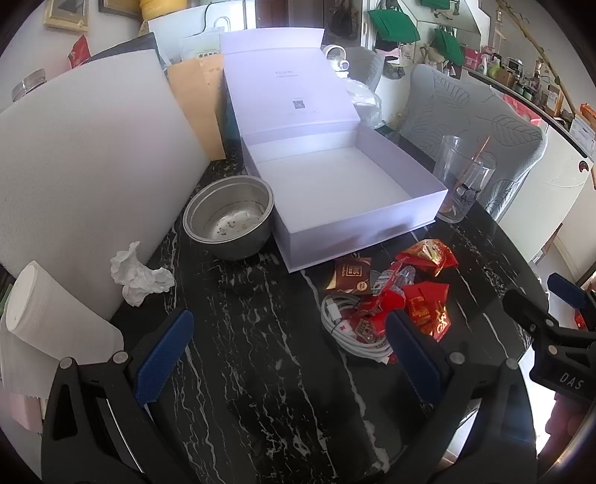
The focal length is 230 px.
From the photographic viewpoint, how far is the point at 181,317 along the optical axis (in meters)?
0.095

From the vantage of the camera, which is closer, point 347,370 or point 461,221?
point 347,370

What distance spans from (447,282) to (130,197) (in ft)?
1.253

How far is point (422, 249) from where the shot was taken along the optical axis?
0.213 meters

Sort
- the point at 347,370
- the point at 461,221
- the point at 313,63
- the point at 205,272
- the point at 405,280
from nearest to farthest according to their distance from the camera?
the point at 347,370 → the point at 405,280 → the point at 205,272 → the point at 461,221 → the point at 313,63

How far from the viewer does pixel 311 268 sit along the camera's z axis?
0.788 ft

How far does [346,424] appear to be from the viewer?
138mm

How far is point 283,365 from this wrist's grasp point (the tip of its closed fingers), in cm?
8.7

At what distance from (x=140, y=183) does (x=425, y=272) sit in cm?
35.4

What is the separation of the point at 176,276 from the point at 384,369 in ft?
0.769

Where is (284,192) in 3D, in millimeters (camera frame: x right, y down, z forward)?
(-7, -67, 320)

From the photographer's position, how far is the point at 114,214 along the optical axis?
0.190 meters

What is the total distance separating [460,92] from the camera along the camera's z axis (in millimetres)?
395

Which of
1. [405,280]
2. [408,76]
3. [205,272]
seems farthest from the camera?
[408,76]

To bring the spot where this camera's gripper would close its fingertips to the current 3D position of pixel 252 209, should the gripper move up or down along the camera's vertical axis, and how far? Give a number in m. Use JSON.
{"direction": "up", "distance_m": 0.071}

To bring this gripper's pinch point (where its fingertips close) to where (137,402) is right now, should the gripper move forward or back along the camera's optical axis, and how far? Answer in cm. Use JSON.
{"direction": "back", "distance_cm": 8.9}

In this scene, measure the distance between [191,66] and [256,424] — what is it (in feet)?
1.468

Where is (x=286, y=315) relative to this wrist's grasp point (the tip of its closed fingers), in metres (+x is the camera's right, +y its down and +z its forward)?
(-0.003, 0.037, 0.076)

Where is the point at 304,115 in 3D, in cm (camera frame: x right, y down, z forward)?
(2.5, -21.1, 34.9)

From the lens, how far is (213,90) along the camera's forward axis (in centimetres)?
33.7

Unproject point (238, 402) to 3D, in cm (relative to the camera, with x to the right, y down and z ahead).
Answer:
(-4.4, 13.7, 15.3)

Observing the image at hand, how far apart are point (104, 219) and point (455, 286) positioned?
395 millimetres

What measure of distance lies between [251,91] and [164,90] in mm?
151

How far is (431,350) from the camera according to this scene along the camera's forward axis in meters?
0.067

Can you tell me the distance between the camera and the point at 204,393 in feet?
0.512

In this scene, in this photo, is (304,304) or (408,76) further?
(408,76)

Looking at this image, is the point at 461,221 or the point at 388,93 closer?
the point at 461,221
